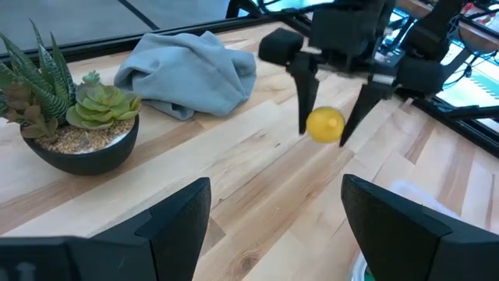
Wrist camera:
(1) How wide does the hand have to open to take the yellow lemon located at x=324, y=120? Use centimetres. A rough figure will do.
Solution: About 4 cm, judging by the image.
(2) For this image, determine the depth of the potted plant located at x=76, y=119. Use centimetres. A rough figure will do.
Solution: It's about 24 cm away.
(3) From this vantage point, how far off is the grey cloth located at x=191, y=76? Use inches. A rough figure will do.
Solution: It's about 14 in away.
